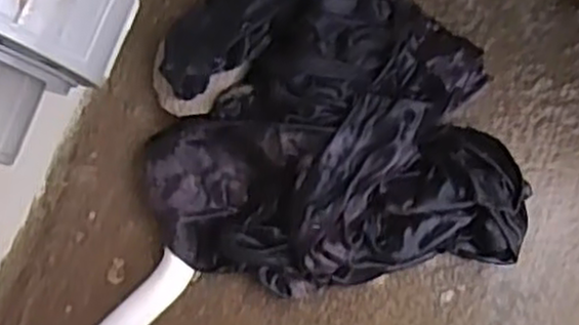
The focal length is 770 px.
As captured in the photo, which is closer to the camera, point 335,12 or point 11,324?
point 335,12

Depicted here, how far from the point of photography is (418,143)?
0.44m

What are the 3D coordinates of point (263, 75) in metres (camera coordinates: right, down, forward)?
(-0.014, -0.050, 0.445)

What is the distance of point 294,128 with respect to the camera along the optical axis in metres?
0.43

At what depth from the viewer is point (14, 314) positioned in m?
0.48

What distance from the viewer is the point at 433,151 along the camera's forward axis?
439 millimetres

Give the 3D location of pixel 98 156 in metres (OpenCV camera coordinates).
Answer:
(-0.118, -0.004, 0.484)

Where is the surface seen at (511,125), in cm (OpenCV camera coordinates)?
(13.4, -2.2, 45.8)

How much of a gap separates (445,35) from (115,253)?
0.792 feet

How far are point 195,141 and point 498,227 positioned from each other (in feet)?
0.60

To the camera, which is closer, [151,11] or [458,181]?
[458,181]

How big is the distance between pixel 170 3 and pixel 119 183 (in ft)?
0.38

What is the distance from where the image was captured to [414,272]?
45.4 centimetres

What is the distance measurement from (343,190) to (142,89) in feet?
0.49

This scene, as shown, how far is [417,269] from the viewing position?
453 millimetres

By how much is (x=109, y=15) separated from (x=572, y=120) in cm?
34.4

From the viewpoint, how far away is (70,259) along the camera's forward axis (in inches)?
18.81

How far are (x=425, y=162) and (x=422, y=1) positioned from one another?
0.344ft

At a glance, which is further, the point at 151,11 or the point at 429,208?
the point at 151,11

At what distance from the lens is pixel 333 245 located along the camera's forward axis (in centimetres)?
43.4

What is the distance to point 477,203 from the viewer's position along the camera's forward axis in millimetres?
428
